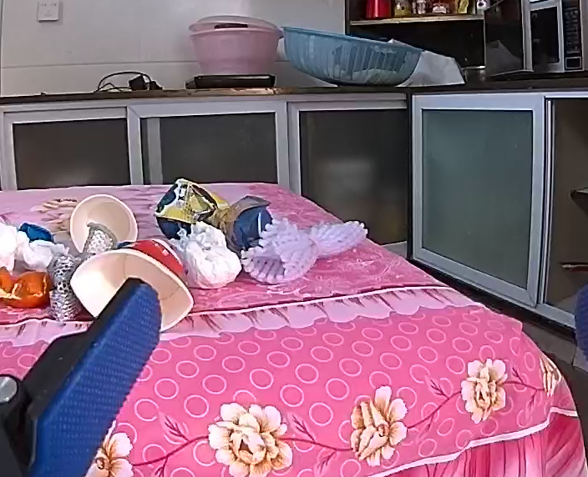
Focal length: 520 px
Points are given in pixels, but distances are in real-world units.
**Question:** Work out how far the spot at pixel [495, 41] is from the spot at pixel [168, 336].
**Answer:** around 1.55 m

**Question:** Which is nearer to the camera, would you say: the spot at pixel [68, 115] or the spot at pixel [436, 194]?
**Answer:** the spot at pixel [68, 115]

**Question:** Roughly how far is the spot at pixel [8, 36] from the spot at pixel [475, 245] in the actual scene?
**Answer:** around 1.89 m

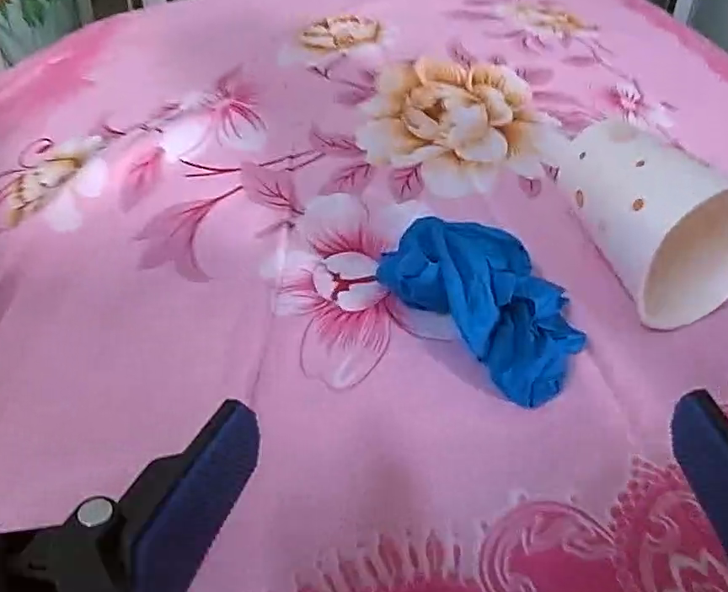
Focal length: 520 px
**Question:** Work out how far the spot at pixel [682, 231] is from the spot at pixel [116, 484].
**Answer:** around 0.22 m

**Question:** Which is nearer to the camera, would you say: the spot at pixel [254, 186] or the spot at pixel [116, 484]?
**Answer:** the spot at pixel [116, 484]

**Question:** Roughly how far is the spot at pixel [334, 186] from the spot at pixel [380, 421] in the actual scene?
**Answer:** around 0.13 m

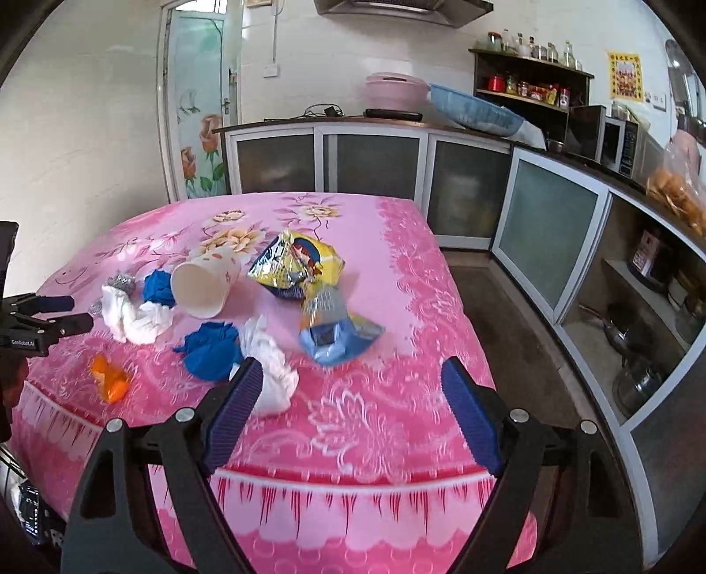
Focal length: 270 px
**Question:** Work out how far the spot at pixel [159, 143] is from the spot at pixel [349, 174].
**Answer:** around 1.52 m

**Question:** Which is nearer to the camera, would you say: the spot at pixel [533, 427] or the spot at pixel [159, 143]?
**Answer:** the spot at pixel [533, 427]

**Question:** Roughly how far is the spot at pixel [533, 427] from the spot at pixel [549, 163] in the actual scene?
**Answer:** around 1.18 m

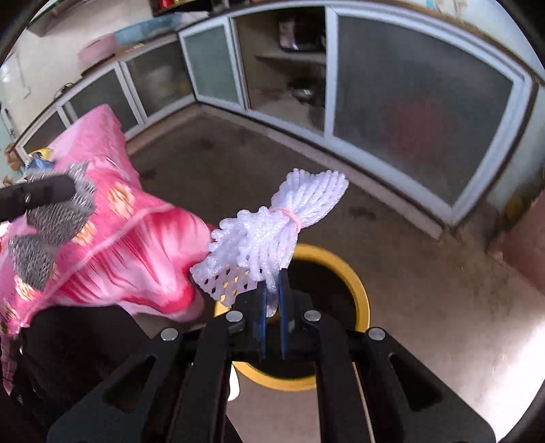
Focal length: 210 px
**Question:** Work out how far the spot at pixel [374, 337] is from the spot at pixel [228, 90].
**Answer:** around 1.29 m

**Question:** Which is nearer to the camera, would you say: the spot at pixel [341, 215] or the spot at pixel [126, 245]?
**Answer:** the spot at pixel [126, 245]

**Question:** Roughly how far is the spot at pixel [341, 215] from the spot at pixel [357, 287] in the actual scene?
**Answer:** around 0.46 m

